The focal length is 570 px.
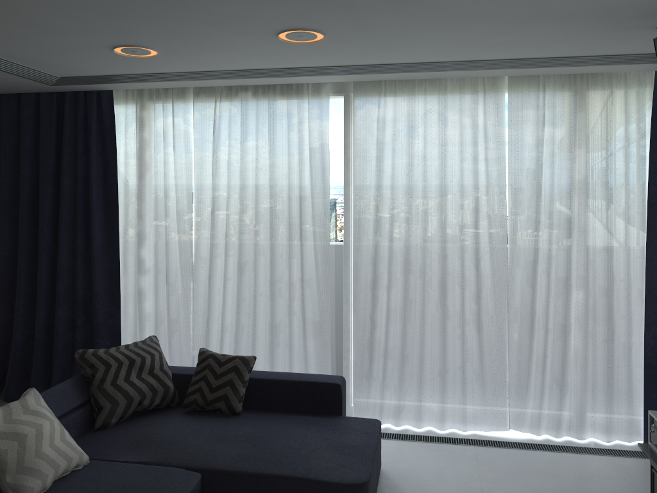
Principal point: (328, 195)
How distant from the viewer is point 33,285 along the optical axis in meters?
4.72

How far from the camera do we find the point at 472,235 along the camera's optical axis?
4.09 m

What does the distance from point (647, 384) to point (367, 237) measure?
7.09 ft

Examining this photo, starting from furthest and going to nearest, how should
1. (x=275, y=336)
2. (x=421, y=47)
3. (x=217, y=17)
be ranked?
(x=275, y=336), (x=421, y=47), (x=217, y=17)

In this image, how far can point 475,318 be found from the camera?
13.3ft

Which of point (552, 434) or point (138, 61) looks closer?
point (138, 61)

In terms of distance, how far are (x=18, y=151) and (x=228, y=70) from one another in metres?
2.15

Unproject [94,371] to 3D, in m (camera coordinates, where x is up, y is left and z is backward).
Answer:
(-1.07, 1.43, -3.46)

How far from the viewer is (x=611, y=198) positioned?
12.7 feet

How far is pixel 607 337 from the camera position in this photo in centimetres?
389

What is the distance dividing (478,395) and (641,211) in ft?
5.63

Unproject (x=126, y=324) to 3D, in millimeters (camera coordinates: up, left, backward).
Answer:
(-1046, 1641, -4610)

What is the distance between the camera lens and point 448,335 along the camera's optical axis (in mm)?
4095

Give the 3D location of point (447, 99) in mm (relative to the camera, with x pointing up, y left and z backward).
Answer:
(694, -860, -4096)

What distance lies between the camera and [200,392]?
361 centimetres

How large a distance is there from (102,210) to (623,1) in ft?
12.8

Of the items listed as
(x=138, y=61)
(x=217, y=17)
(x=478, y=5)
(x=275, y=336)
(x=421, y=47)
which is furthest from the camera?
(x=275, y=336)

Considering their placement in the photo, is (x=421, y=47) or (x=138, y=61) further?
(x=138, y=61)

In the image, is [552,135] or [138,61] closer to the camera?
[138,61]

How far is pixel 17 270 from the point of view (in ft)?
15.3

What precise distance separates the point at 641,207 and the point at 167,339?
367 cm

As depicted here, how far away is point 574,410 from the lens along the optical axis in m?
3.97

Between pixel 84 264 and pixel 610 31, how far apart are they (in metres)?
4.09
